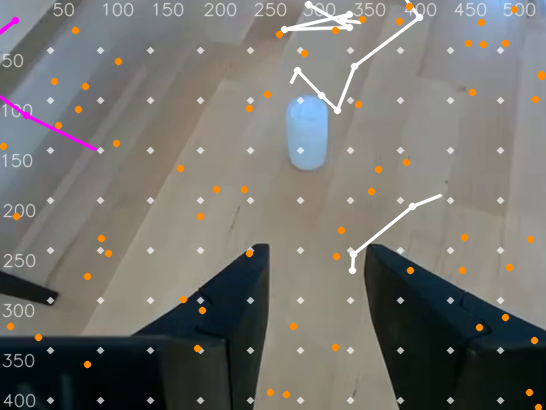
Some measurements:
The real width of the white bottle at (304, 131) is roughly 1.3 inches.
